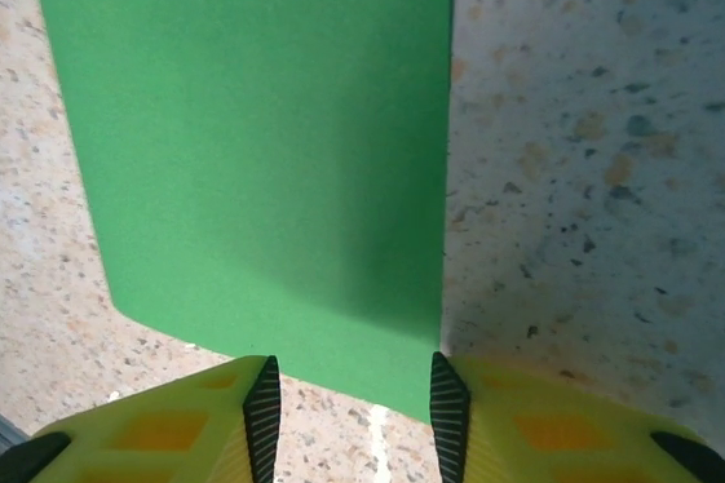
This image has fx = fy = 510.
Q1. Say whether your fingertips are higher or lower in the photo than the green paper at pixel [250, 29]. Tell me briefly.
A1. The fingertips are lower in the photo.

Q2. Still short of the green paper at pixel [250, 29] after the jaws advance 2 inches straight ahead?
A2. No

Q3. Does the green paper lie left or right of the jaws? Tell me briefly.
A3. I'm going with left.

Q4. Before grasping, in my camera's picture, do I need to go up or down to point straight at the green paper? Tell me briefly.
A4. Move up in the image.

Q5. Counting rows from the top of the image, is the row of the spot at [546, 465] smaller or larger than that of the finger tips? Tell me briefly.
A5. The row number is larger for the spot at [546, 465].

